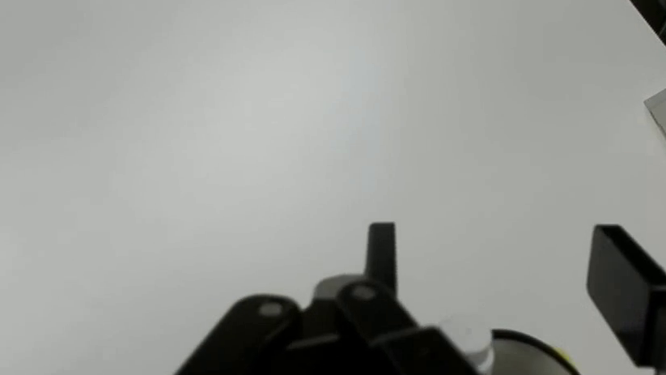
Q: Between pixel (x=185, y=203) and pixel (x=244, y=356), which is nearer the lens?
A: pixel (x=244, y=356)
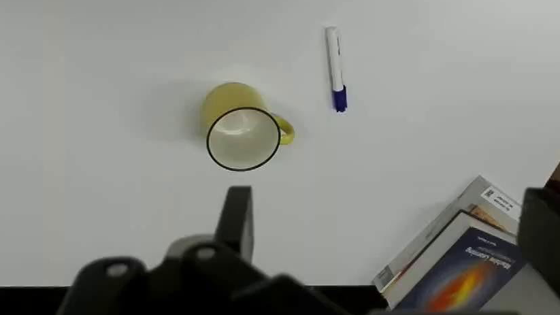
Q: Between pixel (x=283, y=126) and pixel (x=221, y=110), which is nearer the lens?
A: pixel (x=221, y=110)
